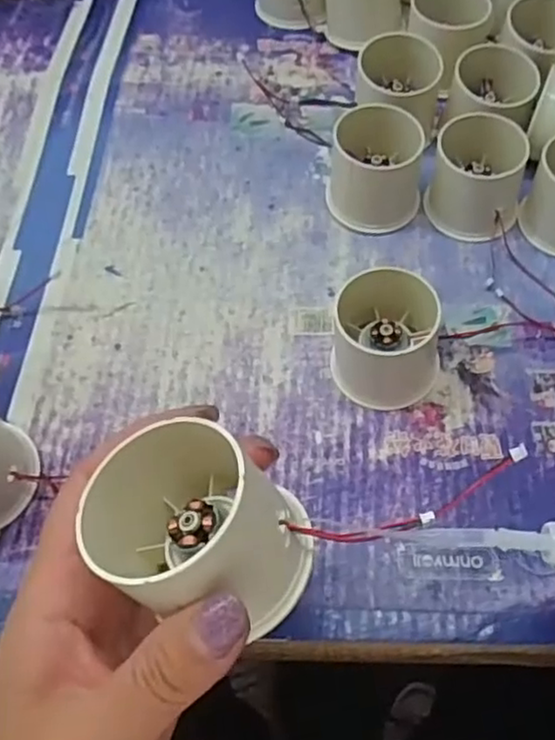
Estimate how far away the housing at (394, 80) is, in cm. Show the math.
Endpoints: (426, 39), (426, 143)
Actual size: about 6.6 cm
Apparent size = 143 - 39 = 104 px
Focal length: about 690 px
Distance = focal length * actual size / apparent size = 690 * 6.6 / 104 = 43.8 cm
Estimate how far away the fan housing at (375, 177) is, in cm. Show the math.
Endpoints: (375, 103), (375, 234)
Actual size: about 7.8 cm
Apparent size = 234 - 103 = 131 px
Distance = focal length * actual size / apparent size = 690 * 7.8 / 131 = 41.1 cm
